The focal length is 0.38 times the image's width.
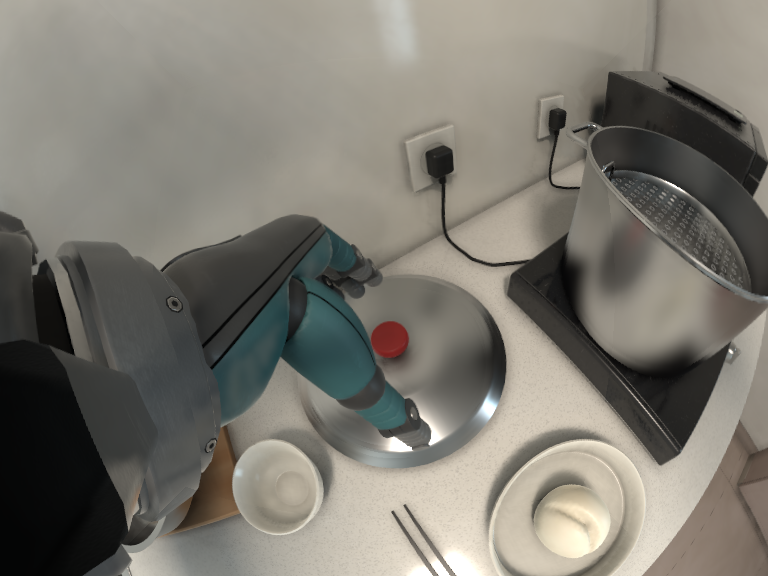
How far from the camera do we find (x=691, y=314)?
0.146 metres

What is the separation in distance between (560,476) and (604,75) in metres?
0.822

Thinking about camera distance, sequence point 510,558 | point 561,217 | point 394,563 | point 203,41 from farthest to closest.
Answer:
point 561,217
point 394,563
point 510,558
point 203,41

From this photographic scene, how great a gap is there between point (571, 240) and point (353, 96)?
304 millimetres

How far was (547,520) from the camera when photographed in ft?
0.620

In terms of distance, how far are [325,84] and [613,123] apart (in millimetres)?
567

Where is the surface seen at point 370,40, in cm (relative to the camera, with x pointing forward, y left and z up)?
(24.3, 1.5, 27.2)

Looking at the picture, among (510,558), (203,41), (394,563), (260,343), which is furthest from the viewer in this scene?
(394,563)

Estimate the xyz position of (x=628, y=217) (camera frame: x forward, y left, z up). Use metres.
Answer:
(0.175, -0.197, 0.057)

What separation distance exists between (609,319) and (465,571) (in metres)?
0.314

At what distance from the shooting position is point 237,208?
0.304m

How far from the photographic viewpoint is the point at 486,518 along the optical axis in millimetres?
242

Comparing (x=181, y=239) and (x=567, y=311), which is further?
(x=567, y=311)

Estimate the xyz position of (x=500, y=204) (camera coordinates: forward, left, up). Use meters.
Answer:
(0.541, -0.233, 0.167)

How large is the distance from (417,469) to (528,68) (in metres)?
0.613

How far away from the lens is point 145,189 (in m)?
0.226

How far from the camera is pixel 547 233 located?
47.2 centimetres

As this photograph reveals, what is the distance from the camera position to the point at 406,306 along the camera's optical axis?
0.392 meters

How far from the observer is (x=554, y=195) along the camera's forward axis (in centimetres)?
53.1

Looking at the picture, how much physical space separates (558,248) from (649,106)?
376 mm

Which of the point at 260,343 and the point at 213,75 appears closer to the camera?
the point at 260,343

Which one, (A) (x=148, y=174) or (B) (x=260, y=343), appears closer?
(B) (x=260, y=343)

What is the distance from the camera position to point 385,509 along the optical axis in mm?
272
